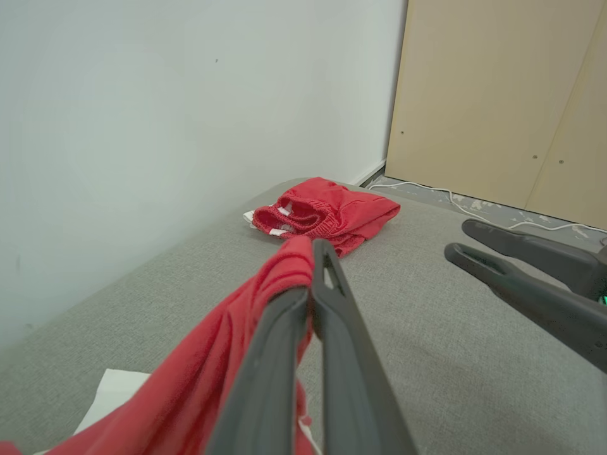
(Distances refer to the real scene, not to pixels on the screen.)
Q1. need distance the point at (86, 258) to the point at (292, 146)
A1. 51.7 cm

Q2. Checking: how far is the point at (485, 334) from the point at (209, 285)?
A2. 29.0 cm

Q3. Tell me the distance between the camera and the point at (209, 285).
A3. 34.4 cm

Q4. I'd like the distance from the camera to the point at (86, 258).
A4. 43.8 cm

